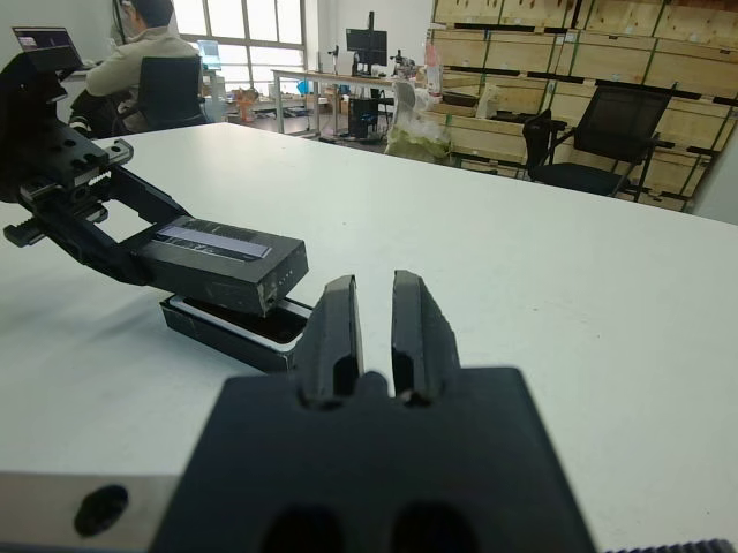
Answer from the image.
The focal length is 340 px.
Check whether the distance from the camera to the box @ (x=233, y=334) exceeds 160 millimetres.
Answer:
yes
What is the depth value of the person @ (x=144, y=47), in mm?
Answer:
1552 millimetres
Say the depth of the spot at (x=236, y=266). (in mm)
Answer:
210 millimetres
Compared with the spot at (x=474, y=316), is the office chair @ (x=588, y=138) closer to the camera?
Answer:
no
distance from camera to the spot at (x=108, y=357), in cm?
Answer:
21 centimetres
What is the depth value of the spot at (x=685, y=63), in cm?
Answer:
190 centimetres
